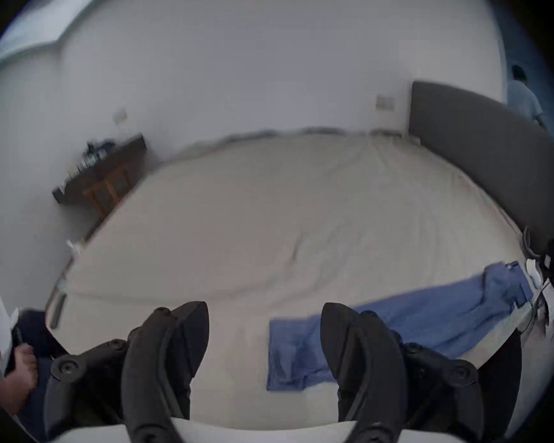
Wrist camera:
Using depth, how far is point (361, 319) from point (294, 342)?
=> ~0.252 m
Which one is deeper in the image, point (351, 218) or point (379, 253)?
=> point (351, 218)
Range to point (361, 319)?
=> ~0.078 m
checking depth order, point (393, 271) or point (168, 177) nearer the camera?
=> point (393, 271)
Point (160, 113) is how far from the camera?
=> ~1.107 m
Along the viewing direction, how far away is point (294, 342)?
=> ~0.272 m
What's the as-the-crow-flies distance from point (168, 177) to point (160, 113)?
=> ~0.713 m
